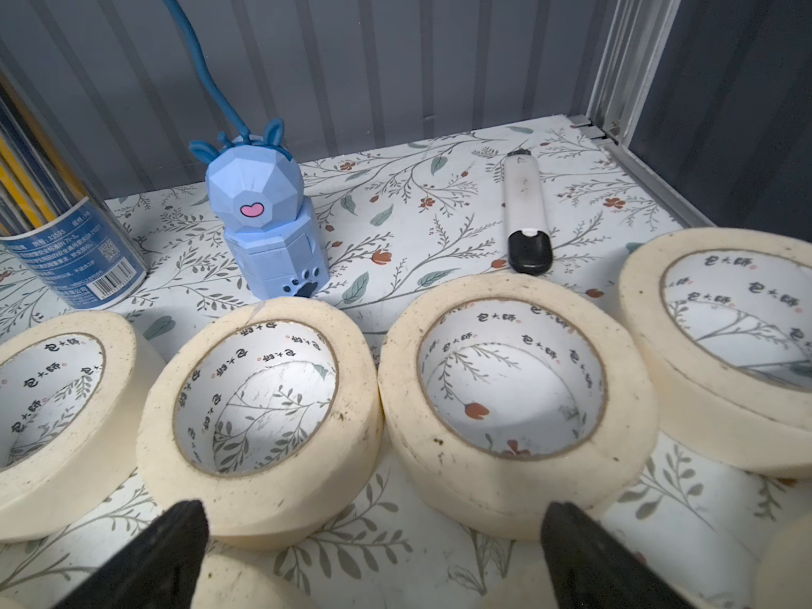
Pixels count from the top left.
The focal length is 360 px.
Does the cream-beige masking-tape roll @ (x=520, y=403) sit on the left-hand side of the gripper in this picture? Reply YES or NO.
NO
Along the approach vector, what's the offset from the TCP to the cream-beige masking-tape roll @ (x=520, y=403)?
around 0.090m
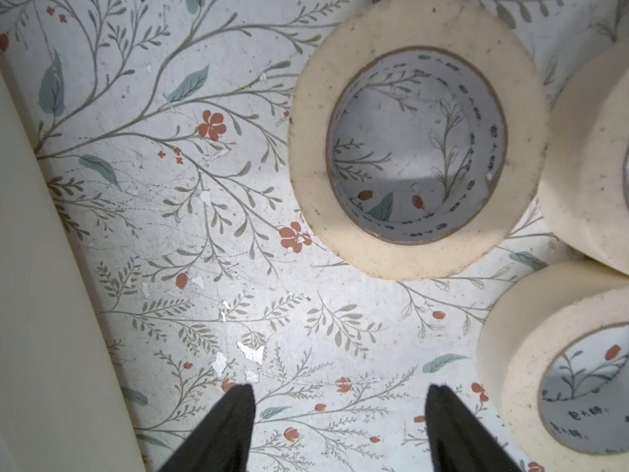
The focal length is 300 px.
Does the cream-beige masking-tape roll @ (x=604, y=361) sit on the left-hand side of the gripper in this picture? Reply YES or NO.
NO
Along the approach vector, what's the offset from the TCP to the cream-beige masking-tape roll @ (x=604, y=361)?
around 0.083m
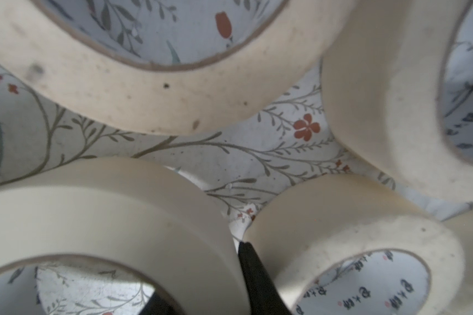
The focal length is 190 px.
Does the cream-beige masking-tape roll @ (x=355, y=252) sit on the left-hand side of the gripper in this picture? Reply YES or NO.
NO
